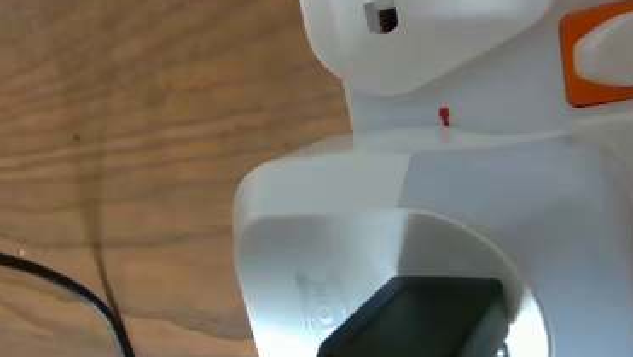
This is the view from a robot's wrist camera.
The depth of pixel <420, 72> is 0.102m.
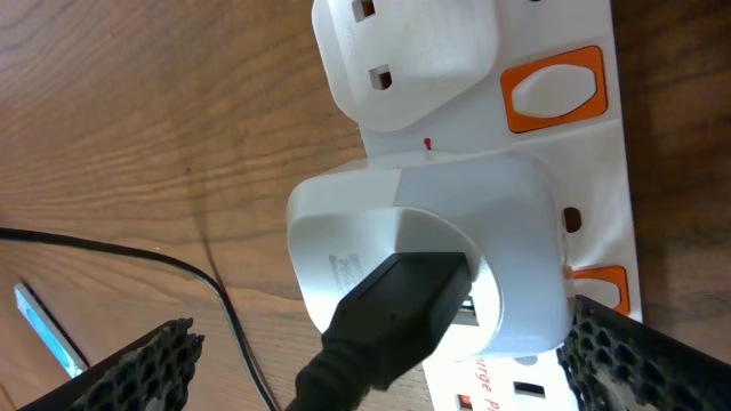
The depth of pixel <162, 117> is 0.203m.
